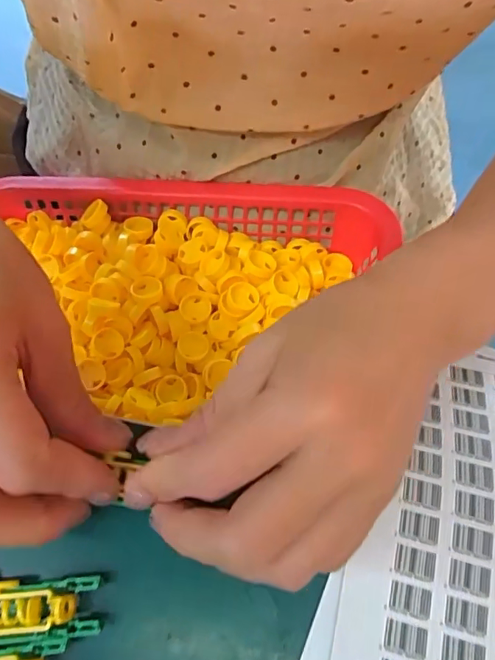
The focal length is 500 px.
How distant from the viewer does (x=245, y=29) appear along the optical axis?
0.797 ft

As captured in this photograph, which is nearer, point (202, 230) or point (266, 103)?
point (266, 103)

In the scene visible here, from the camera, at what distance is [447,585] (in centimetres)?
18.5

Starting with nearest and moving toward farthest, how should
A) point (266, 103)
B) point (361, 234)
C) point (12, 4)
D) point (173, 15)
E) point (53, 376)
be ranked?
point (53, 376) → point (173, 15) → point (266, 103) → point (361, 234) → point (12, 4)

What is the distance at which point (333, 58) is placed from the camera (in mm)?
262

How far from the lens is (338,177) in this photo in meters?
0.328

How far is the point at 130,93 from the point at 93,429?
0.185 metres

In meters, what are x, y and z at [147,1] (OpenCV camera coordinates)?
(-0.043, -0.138, 0.216)

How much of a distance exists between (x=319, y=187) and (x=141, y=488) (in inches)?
8.77

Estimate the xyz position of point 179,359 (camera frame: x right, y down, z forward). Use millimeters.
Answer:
(-42, 18, 305)

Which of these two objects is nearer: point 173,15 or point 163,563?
point 163,563

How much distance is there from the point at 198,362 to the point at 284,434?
6.40 inches

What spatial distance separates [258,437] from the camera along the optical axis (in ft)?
0.491

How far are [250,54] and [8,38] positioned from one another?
16.39 inches

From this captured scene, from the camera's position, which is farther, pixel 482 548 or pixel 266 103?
pixel 266 103

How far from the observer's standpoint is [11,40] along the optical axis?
54.1 centimetres

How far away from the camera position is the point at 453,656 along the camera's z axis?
0.176 metres

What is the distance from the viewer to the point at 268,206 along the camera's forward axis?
0.327 m

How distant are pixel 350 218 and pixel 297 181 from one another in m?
0.041

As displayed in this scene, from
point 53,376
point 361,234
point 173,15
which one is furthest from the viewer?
point 361,234

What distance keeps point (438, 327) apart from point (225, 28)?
0.558 ft

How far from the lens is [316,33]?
24.2 centimetres

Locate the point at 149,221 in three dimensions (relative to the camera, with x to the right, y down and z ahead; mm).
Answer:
(-66, -72, 334)
